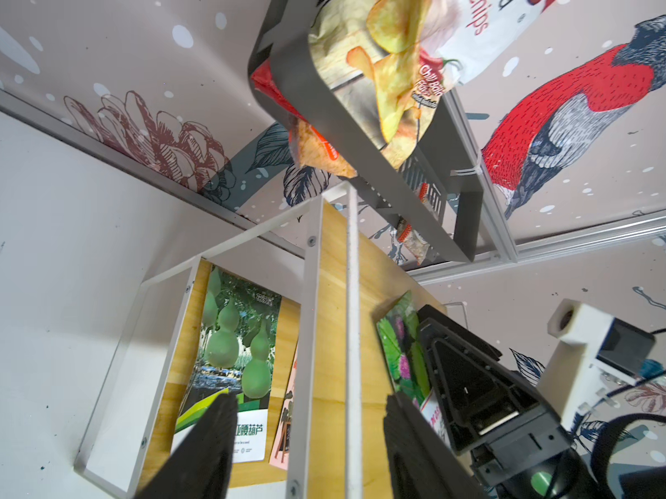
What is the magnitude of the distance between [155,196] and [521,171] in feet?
2.139

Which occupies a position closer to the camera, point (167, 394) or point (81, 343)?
point (167, 394)

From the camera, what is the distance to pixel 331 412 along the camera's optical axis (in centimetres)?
16.0

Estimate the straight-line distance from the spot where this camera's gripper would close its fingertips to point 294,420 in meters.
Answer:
0.067

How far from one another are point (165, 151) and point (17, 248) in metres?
0.229

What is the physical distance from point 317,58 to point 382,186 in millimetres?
128

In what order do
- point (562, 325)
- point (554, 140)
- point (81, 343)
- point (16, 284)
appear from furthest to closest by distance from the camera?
point (554, 140) > point (81, 343) > point (16, 284) > point (562, 325)

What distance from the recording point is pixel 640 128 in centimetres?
46.0

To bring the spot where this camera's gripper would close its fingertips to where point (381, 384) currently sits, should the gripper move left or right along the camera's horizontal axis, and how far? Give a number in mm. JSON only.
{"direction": "right", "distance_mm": 42}

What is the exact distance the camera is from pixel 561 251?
73.3 cm

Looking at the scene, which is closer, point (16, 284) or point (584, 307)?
point (584, 307)

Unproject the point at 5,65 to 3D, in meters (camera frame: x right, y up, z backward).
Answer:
(-0.398, 0.209, -0.305)

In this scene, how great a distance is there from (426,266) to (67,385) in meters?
0.865

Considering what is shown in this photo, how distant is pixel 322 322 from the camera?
0.566 ft

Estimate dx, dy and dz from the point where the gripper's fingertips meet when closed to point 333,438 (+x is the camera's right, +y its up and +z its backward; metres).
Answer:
(0.007, -0.048, -0.060)

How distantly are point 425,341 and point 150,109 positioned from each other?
0.450 metres

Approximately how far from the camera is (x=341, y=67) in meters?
0.183

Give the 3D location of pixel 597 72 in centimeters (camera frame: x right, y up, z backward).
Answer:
(33.6, 21.2, -38.1)

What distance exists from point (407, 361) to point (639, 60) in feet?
1.493

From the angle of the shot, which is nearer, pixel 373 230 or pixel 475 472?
pixel 475 472

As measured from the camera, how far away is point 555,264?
73.9 centimetres

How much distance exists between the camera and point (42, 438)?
27.7cm

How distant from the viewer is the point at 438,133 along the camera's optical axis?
371mm

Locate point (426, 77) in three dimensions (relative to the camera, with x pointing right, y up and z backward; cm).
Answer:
(7.6, 13.4, -23.6)

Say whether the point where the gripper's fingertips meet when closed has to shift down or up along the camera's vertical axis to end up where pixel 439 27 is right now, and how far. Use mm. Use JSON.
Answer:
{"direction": "up", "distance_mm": 198}

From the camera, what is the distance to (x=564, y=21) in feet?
1.072

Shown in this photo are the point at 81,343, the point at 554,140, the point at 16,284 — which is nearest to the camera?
the point at 16,284
